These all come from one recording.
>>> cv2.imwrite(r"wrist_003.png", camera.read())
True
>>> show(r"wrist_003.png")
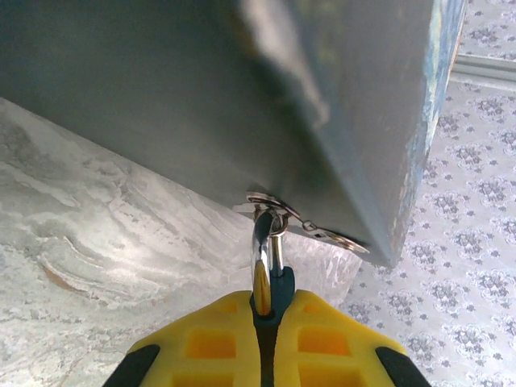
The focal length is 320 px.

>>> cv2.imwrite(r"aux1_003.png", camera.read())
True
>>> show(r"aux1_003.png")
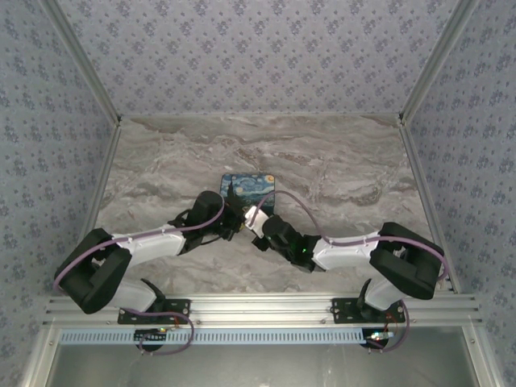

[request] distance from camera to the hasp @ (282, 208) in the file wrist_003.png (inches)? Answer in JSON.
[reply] {"estimate_in": 3.6}
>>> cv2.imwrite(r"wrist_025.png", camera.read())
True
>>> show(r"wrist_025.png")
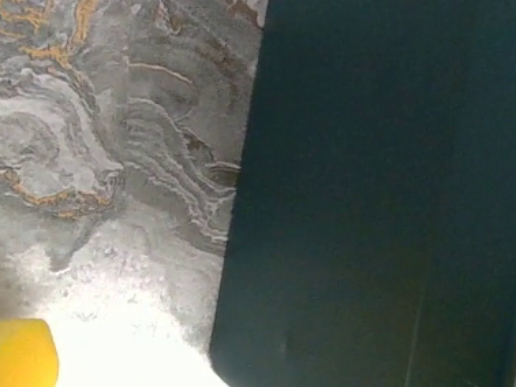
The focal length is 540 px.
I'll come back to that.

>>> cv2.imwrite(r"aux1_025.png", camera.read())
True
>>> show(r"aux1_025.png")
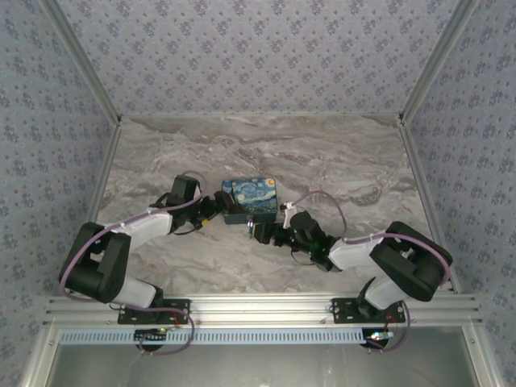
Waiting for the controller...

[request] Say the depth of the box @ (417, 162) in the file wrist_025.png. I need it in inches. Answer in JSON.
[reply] {"estimate_in": 3.3}
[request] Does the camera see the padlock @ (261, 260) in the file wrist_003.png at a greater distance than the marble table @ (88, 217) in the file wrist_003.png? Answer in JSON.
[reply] {"estimate": false}
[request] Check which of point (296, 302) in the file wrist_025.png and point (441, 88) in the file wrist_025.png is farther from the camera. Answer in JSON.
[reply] {"estimate": "point (296, 302) in the file wrist_025.png"}
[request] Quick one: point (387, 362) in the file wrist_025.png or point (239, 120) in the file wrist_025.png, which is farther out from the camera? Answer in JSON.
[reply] {"estimate": "point (239, 120) in the file wrist_025.png"}
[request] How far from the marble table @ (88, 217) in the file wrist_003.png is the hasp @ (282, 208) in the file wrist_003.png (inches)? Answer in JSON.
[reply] {"estimate_in": 2.9}
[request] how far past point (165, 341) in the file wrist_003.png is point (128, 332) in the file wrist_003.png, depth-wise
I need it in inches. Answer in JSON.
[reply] {"estimate_in": 3.6}
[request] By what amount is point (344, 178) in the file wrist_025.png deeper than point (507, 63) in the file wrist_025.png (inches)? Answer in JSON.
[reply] {"estimate_in": 1.1}
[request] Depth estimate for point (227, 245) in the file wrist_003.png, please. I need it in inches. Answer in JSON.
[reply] {"estimate_in": 7.9}
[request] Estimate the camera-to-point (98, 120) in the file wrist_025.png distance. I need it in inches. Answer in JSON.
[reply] {"estimate_in": 4.3}
